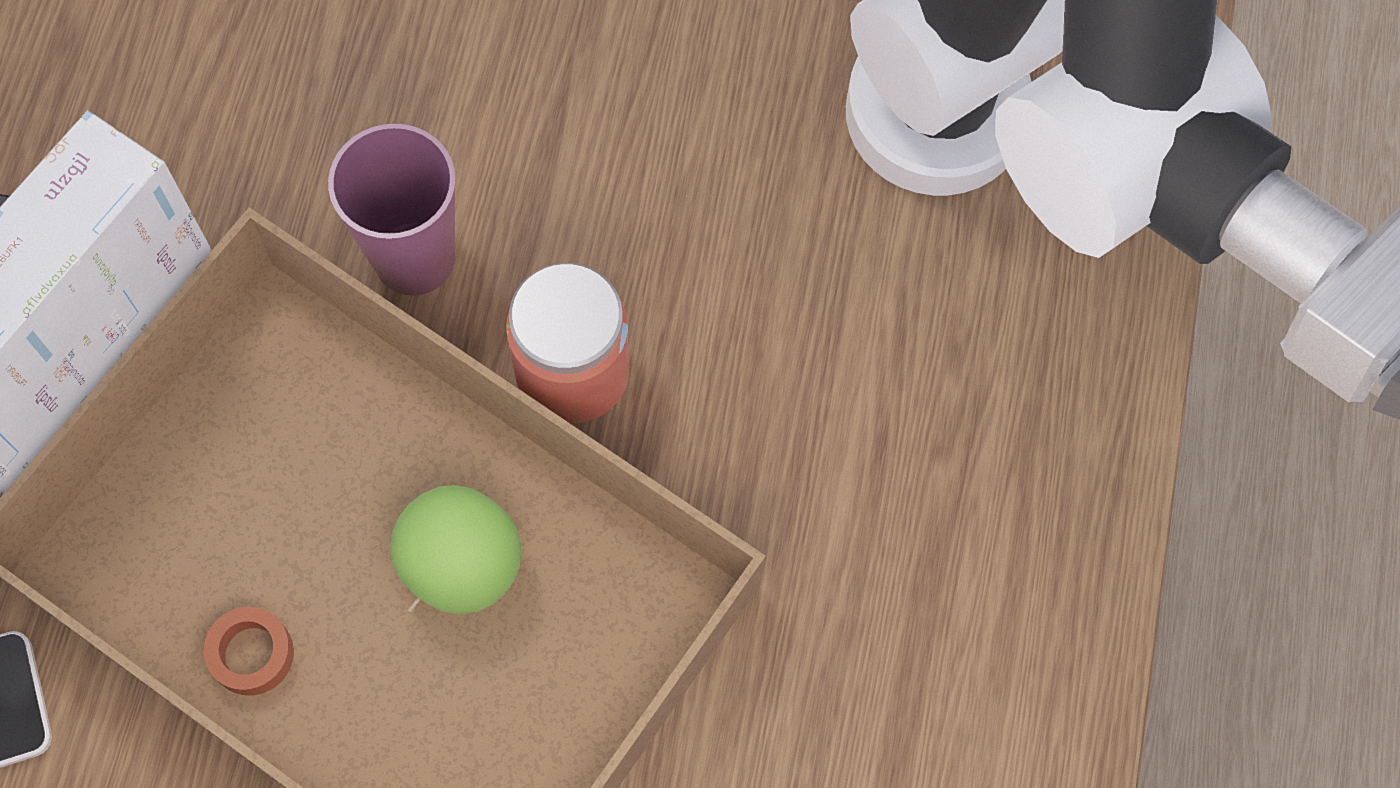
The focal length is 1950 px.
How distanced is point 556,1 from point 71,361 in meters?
0.418

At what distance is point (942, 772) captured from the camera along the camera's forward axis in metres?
1.158

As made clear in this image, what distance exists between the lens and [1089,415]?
1235mm

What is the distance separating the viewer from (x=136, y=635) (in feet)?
3.847

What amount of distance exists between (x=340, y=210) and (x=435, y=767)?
0.332 meters

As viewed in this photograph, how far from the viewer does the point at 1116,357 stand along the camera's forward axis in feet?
4.095

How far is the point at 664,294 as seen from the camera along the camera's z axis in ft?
4.121

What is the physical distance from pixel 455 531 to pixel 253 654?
0.158m

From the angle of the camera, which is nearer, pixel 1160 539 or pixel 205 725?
pixel 205 725

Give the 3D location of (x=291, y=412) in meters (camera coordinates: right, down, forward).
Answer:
(-0.255, 0.012, 1.221)

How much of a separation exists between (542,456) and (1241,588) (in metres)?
0.947

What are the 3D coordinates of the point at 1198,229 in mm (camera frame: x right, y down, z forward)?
(238, -79, 933)

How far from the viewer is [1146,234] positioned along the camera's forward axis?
1.277 metres

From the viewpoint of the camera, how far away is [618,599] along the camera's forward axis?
1.186 meters

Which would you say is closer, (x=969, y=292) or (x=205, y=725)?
(x=205, y=725)

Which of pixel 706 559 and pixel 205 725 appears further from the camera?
pixel 706 559

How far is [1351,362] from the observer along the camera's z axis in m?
0.894
